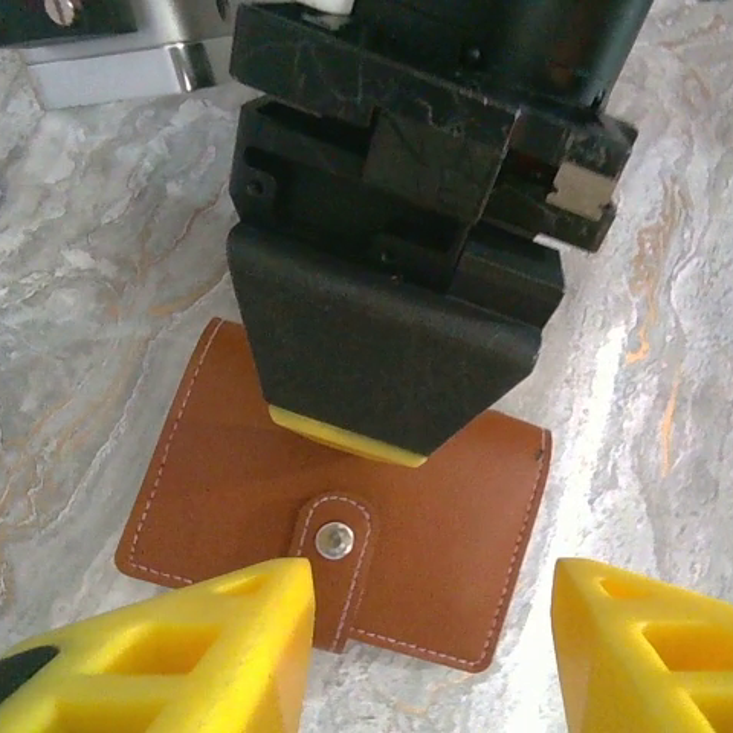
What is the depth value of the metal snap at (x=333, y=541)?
154 mm

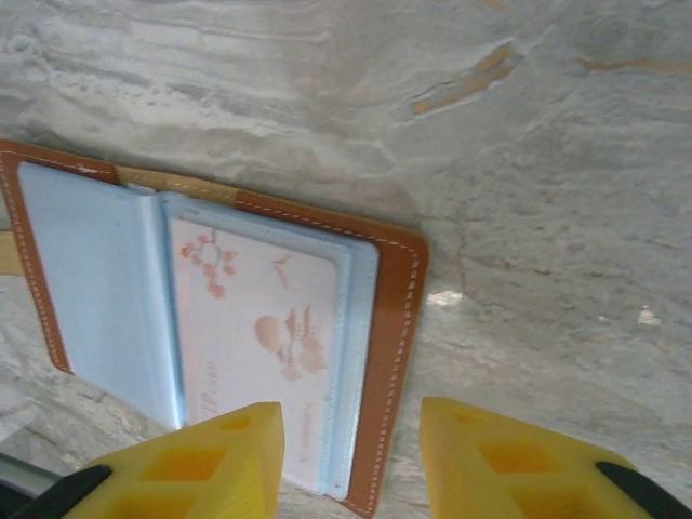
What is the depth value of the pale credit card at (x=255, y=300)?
122 mm

